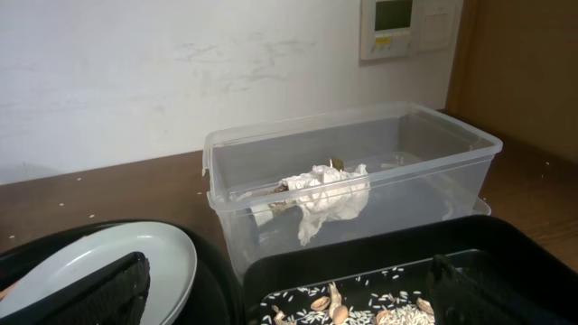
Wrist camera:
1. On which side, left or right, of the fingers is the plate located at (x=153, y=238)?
left
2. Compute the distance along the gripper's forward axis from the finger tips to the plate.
8.5 inches
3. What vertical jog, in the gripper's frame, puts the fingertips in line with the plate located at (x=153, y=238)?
down: 6.5 inches
